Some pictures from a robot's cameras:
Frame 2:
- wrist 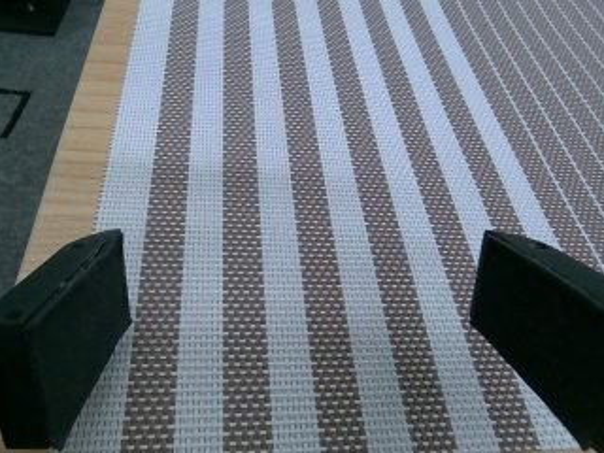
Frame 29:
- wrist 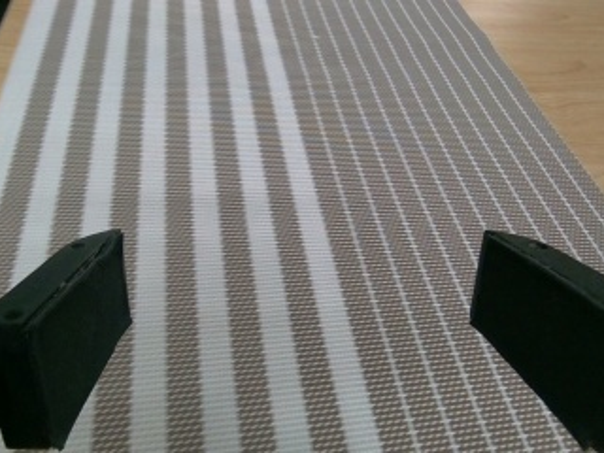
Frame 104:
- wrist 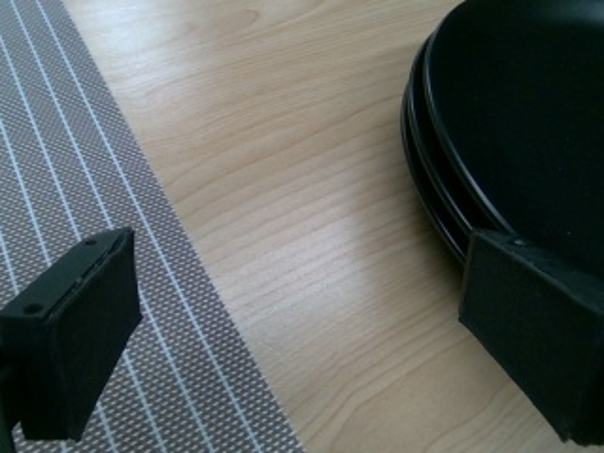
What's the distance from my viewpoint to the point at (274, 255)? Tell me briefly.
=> The point at (274, 255) sits about 0.165 m away.
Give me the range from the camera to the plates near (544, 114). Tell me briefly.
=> I'd estimate 0.205 m.
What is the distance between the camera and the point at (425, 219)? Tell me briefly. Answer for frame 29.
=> Roughly 0.193 m from the viewpoint.
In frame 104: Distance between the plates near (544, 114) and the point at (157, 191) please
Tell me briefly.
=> Around 0.184 m.
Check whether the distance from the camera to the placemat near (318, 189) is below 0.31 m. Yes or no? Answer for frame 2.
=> Yes
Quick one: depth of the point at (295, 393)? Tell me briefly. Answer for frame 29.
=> I'd estimate 0.139 m.
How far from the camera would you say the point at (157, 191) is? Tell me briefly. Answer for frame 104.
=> 0.169 m from the camera.
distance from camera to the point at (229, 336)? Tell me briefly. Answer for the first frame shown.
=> I'd estimate 0.105 m.
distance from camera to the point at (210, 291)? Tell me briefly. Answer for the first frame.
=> Its depth is about 0.111 m.
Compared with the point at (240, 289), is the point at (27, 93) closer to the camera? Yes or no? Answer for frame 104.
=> No
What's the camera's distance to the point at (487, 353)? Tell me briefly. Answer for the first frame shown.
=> The point at (487, 353) sits about 0.118 m away.
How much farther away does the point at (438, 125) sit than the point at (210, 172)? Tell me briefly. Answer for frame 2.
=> Depth difference is 0.036 m.
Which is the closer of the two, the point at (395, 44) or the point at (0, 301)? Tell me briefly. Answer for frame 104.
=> The point at (0, 301), it seems.
